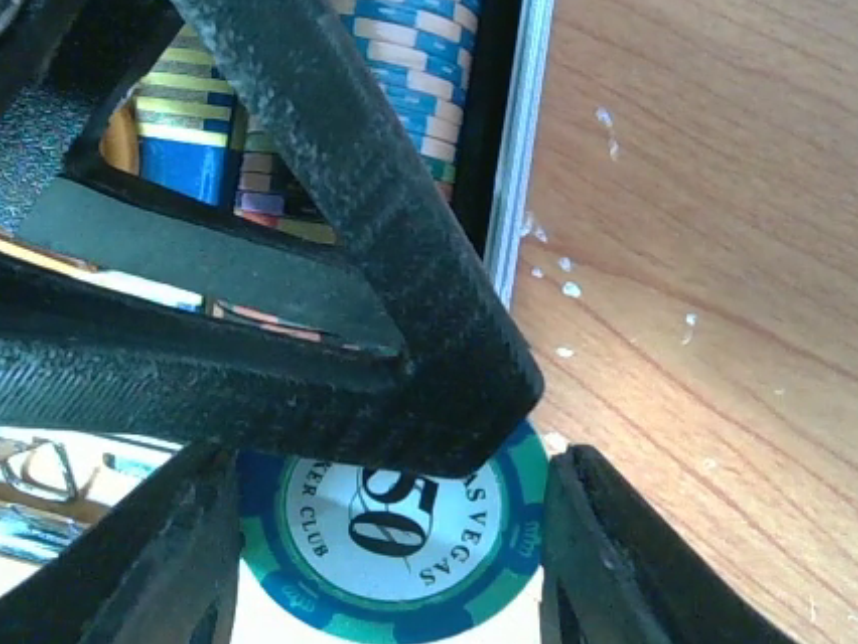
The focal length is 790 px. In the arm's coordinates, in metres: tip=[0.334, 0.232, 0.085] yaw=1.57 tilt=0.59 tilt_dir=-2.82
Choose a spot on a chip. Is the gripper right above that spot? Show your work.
Chip: at (377, 556)
Spot straight below the gripper: (400, 474)
Gap right in the picture ~ -0.003 m
Gap up in the picture ~ -0.010 m
Picture right, in the arm's axes = (cos(yaw), sin(yaw)) = (cos(1.57), sin(1.57)) = (0.001, 1.000)
Picture up, in the arm's axes = (-sin(yaw), cos(yaw)) = (-1.000, 0.001)
Move = gap right * picture right + gap up * picture up = -0.003 * (0.001, 1.000) + (-0.010) * (-1.000, 0.001) = (0.010, -0.003) m
Target = tip + move = (0.334, 0.232) + (0.010, -0.003) = (0.344, 0.229) m
Distance to move = sqrt(0.010**2 + (-0.003)**2) = 0.010 m
Lined up (within 0.02 m)? 0.010 < 0.02, so yes
